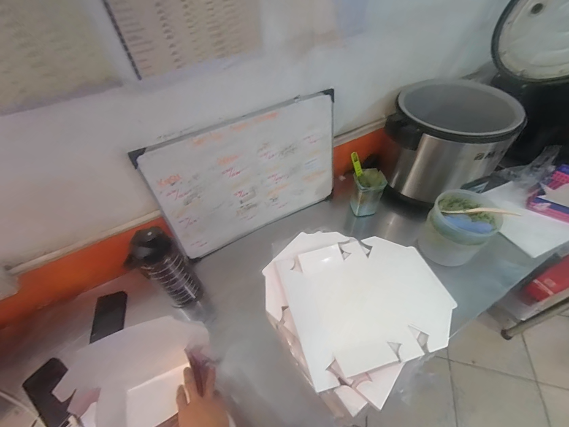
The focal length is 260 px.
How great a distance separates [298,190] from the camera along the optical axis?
0.933 metres

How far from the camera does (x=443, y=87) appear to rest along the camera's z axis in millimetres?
870

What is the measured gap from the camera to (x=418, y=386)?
1.280 m

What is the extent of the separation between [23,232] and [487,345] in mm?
2005

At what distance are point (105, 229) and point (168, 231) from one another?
155 mm

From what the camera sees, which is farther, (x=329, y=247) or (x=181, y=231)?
(x=181, y=231)

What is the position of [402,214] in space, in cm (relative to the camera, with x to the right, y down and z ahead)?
(51.8, 0.3, 114.7)

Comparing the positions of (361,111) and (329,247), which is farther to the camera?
(361,111)

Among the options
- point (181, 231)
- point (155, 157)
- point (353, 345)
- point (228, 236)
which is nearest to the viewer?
point (353, 345)

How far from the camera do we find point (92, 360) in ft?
1.612

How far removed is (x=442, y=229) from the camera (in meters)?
0.735

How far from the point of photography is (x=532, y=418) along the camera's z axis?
1.213 m

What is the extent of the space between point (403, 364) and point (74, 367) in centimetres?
61.1

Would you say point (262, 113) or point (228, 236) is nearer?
point (262, 113)

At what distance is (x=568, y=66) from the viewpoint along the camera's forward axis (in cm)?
74.4

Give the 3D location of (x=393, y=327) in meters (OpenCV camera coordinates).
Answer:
(0.231, 0.240, 0.555)

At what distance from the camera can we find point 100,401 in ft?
1.728

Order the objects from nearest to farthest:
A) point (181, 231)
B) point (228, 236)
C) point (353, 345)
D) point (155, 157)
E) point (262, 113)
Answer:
point (353, 345), point (155, 157), point (262, 113), point (181, 231), point (228, 236)

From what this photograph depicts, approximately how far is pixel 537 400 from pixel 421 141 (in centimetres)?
141.0

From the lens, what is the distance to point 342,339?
55.3cm

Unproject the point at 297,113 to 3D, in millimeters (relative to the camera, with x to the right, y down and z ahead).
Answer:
(37, -292, 763)

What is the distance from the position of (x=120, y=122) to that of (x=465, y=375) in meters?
1.869

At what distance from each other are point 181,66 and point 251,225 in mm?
511
